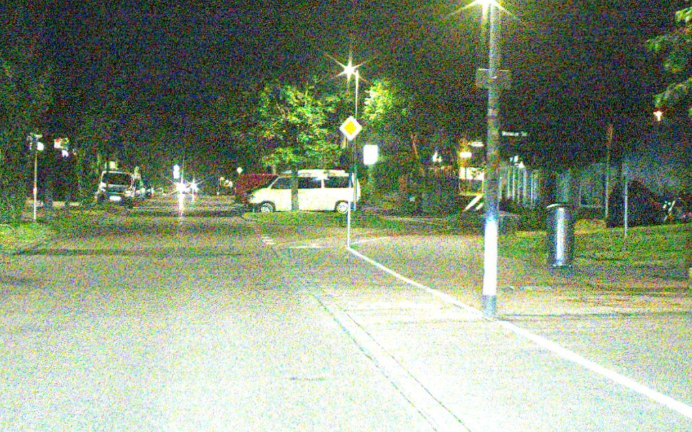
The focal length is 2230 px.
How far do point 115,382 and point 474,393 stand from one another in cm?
302

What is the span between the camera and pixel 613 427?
13.8m

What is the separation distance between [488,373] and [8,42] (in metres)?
31.9

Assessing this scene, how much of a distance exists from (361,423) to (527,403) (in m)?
1.35

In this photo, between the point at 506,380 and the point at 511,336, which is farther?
the point at 511,336

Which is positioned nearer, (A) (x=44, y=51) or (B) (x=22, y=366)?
(B) (x=22, y=366)

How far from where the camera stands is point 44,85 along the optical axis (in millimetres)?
57841

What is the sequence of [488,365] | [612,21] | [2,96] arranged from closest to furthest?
[488,365] < [2,96] < [612,21]

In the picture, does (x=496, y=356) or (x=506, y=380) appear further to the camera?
(x=496, y=356)

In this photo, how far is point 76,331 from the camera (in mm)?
23132

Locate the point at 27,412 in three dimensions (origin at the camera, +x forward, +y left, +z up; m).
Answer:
(14.99, 2.15, -1.32)

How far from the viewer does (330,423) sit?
1450 cm

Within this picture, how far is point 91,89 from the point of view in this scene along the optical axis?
236 ft

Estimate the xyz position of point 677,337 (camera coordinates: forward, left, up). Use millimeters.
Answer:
(21138, -3105, -1134)

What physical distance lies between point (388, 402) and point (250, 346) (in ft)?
17.7

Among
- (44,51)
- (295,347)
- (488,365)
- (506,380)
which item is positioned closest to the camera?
(506,380)

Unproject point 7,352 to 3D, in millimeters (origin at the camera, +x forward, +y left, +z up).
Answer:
(20321, 3091, -1245)

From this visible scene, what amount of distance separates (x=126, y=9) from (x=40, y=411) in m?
57.5

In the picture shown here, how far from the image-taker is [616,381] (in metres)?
16.8

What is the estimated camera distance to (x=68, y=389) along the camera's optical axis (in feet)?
54.5

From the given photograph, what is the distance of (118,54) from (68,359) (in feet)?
165

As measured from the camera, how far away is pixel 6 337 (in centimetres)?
2206

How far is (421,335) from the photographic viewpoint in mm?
21812
